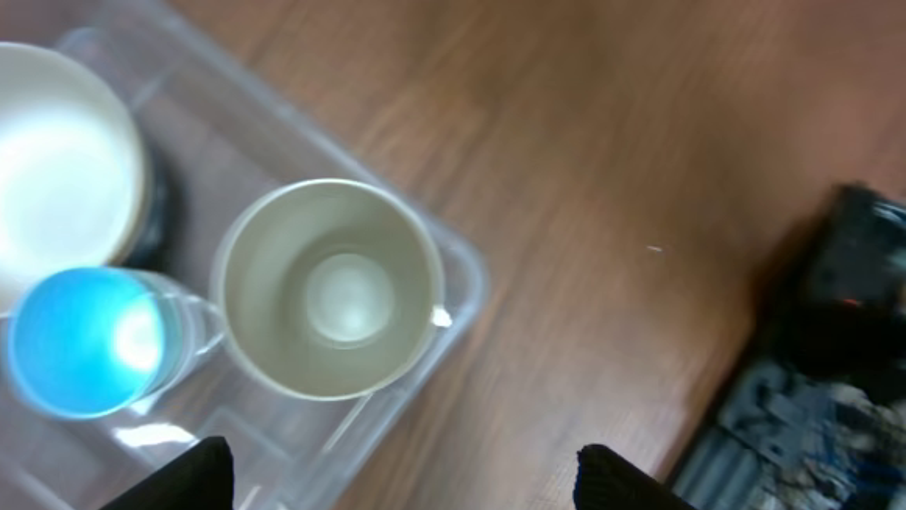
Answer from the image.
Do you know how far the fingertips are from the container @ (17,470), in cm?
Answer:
42.7
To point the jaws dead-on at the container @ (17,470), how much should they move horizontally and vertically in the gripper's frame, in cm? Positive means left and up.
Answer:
(+29.8, -22.4)
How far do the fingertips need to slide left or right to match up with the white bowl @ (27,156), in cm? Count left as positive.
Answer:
+26.3
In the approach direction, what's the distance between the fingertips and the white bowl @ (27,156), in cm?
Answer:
27.7
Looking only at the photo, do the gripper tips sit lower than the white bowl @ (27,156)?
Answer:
yes
